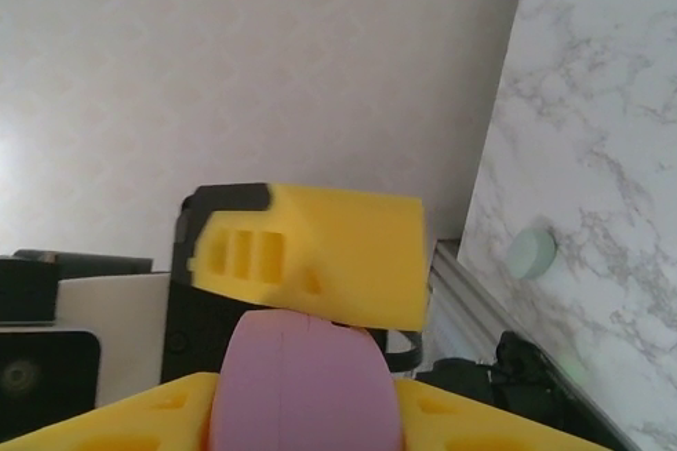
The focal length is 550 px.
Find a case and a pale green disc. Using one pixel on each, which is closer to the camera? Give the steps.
Case: at (301, 408), depth ≈ 6.8 cm
Pale green disc: at (532, 250), depth ≈ 55.3 cm
Compare the depths: 6.8 < 55.3
Closer: case
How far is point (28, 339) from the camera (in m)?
0.133
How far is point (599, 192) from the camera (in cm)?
49.6
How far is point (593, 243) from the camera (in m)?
0.497
